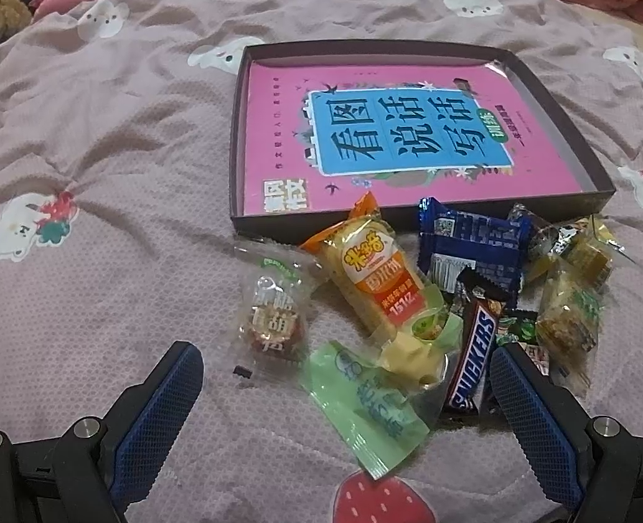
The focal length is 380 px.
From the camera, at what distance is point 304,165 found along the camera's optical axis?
0.29 meters

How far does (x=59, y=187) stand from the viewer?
0.28m

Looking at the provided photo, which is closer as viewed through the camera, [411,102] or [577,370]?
[577,370]

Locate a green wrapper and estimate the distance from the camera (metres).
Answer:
(375, 411), 0.189 metres

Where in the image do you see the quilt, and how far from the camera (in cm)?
(107, 162), 29.8 cm

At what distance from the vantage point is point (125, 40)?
0.41 m

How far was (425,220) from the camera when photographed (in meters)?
0.23

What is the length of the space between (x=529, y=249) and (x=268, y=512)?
0.725 feet

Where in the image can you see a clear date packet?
[269,319]

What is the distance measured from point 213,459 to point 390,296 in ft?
0.45

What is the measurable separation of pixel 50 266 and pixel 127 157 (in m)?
0.12

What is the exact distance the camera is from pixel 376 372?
19.1cm

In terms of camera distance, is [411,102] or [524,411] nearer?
[524,411]

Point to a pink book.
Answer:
(394, 124)

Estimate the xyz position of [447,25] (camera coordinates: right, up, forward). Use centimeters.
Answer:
(16.0, 30.5, 41.0)

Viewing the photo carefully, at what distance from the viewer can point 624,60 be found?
37.8 cm

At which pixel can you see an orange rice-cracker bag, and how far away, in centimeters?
(372, 271), 20.6 centimeters

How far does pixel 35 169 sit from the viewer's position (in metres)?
0.29

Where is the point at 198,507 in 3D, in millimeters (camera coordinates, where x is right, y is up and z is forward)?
(-70, -137, 175)

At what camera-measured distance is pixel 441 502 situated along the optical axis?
17.7cm

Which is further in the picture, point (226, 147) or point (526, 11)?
point (526, 11)

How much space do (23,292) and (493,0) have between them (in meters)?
0.70

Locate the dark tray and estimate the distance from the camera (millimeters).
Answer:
(378, 215), 214 millimeters
